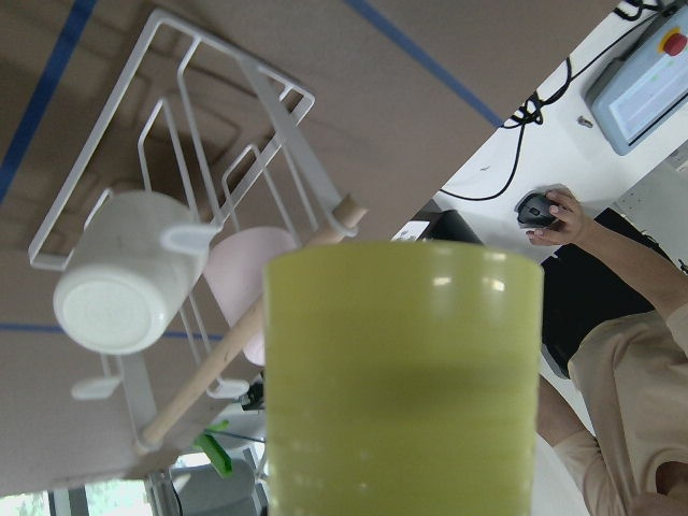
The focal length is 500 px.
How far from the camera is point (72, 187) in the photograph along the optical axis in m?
0.35

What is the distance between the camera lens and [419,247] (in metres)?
0.11

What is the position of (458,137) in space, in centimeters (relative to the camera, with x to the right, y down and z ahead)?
(11.8, -12.5, 52.0)

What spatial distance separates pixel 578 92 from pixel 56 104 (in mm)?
688

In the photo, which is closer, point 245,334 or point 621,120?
point 245,334

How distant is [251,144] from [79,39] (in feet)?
0.47

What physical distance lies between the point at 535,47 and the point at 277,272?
0.45 metres

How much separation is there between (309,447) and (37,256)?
14.76 inches

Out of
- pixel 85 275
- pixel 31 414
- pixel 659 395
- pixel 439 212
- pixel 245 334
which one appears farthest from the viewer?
pixel 659 395

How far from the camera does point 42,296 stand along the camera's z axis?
436mm

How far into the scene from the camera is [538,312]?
5.07 inches

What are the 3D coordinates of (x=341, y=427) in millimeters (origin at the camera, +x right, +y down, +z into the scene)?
(-1, 38, 110)

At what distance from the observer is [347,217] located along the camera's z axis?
25.0 centimetres

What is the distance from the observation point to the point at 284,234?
371 millimetres

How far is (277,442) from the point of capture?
12.4cm

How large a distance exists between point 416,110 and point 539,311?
36.7 cm

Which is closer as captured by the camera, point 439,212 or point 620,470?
point 439,212

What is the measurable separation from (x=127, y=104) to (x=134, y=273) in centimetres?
15.2

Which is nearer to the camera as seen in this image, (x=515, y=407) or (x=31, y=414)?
(x=515, y=407)

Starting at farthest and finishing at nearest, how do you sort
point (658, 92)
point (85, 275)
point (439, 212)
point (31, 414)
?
point (658, 92) → point (439, 212) → point (31, 414) → point (85, 275)

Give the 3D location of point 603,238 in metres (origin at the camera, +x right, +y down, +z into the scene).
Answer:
(0.485, -0.034, 0.933)

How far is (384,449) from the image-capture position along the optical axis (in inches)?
4.23

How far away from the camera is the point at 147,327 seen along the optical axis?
26.1 centimetres
